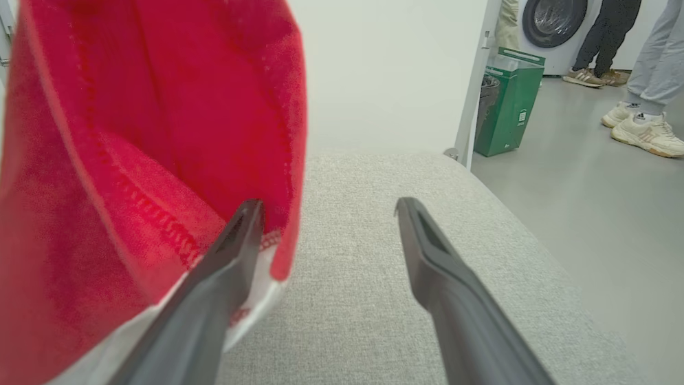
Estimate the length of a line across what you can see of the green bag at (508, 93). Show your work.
True size ≈ 41.4 cm
Edge pixels: (493, 155), (519, 51)
Size in pixels = sqrt((519 - 493)^2 + (155 - 51)^2) = 107 px
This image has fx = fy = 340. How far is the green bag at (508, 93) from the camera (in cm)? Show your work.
Depth = focal length * true size / size in pixels = 340 * 41.4 / 107 = 131.6 cm
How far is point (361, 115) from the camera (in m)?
0.738
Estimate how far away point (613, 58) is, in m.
2.407
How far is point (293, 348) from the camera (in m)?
0.209
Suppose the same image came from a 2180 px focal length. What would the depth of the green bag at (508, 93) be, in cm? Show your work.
Depth = focal length * true size / size in pixels = 2180 * 41.4 / 107 = 843.5 cm
